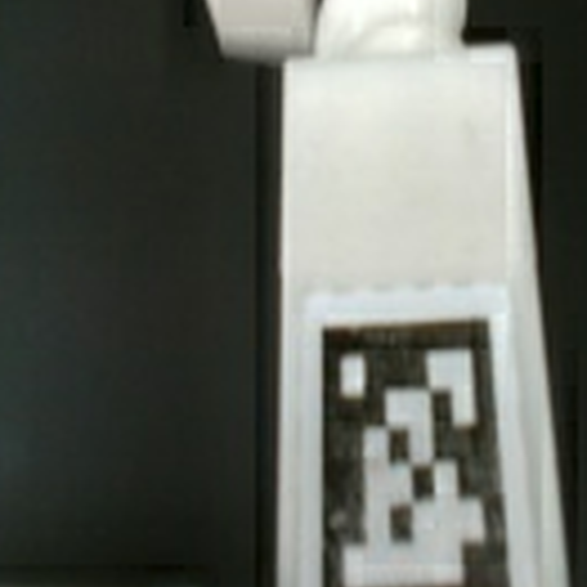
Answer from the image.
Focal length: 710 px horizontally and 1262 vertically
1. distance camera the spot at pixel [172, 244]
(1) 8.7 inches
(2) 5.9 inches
(1) 8.7 inches
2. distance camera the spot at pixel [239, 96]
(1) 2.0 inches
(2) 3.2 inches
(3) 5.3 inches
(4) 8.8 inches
(4) 8.8 inches
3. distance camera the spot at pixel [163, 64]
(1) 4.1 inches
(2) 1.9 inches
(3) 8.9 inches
(3) 8.9 inches
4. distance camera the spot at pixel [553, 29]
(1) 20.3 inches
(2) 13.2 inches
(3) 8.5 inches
(3) 8.5 inches
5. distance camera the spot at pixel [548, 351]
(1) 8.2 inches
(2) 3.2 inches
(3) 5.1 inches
(1) 8.2 inches
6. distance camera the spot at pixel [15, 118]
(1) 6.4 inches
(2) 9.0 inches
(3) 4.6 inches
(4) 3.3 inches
(2) 9.0 inches
